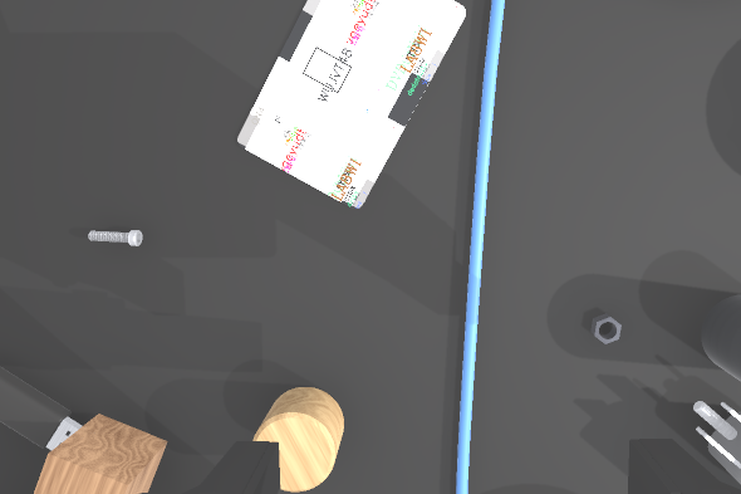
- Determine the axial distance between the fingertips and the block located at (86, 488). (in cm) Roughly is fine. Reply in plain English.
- Depth-wise, along the approach, the block located at (86, 488) lies in front of the fingers by 4 cm.
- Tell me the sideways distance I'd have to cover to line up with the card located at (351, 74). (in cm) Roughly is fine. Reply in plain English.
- The left/right displacement of the card located at (351, 74) relative to the tool tip is 3 cm to the left.
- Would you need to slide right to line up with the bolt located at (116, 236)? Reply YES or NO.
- NO
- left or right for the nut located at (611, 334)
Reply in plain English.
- From the hand's current position, the nut located at (611, 334) is to the right.
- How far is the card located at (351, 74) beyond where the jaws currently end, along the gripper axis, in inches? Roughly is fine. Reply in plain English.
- For the fingertips to be even with the card located at (351, 74), the arm must advance 3 in.
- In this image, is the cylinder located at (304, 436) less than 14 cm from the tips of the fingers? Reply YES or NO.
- YES
